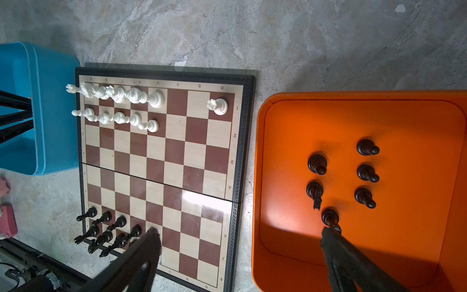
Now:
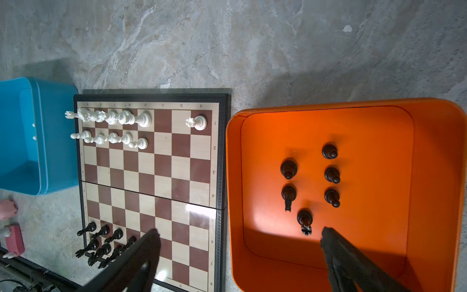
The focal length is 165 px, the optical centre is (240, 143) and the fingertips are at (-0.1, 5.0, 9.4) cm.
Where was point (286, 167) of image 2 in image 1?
[317, 161]
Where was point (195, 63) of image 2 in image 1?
[216, 39]
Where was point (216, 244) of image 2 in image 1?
[229, 239]
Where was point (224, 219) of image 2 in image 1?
[240, 213]
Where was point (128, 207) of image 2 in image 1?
[133, 194]
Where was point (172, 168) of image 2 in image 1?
[185, 155]
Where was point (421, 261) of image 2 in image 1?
[455, 270]
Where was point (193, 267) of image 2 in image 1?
[203, 261]
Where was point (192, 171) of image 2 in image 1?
[207, 160]
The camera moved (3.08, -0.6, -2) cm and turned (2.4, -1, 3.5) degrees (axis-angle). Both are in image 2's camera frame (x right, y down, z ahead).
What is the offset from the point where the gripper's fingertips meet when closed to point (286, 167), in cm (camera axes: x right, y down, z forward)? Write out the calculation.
Match in image 1: (317, 161)
Lens distortion: small
Corrected for the turn = (317, 161) rotated by (-2.4, 1, -3.5) degrees = (322, 163)
Shift in x = 322 - 286 = 36 px
Pixels from centre = 322 - 240 = 82 px
Depth = (focal length * move right - pixels from centre * move ahead) / shift = (165 * 3.08 - 82 * (-2)) / 36 = (508.2 - (-164)) / 36 = 672.2 / 36 = 18.7 cm
Right of the camera ≈ 5.2 cm
Down from the camera ≈ 2.5 cm
Offset = (right, down, depth) - fingertips = (5.2, 2.5, 18.7) - (-0.1, 5.0, 9.4) = (5.3, -2.5, 9.3) cm
Between the fingers? no
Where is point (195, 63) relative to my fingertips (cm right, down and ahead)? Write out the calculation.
Match in image 1: (216, 39)
Lens distortion: small
Corrected for the turn = (216, 39) rotated by (-2.4, 1, -3.5) degrees = (214, 50)
Shift in x = 214 - 195 = 19 px
Pixels from centre = 214 - 240 = -26 px
Depth = (focal length * move right - pixels from centre * move ahead) / shift = (165 * 3.08 - (-26) * (-2)) / 19 = (508.2 - 52) / 19 = 456.2 / 19 = 24.0 cm
Right of the camera ≈ -6.6 cm
Down from the camera ≈ -11.0 cm
Offset = (right, down, depth) - fingertips = (-6.6, -11.0, 24.0) - (-0.1, 5.0, 9.4) = (-6.5, -16.0, 14.6) cm
Between the fingers? no
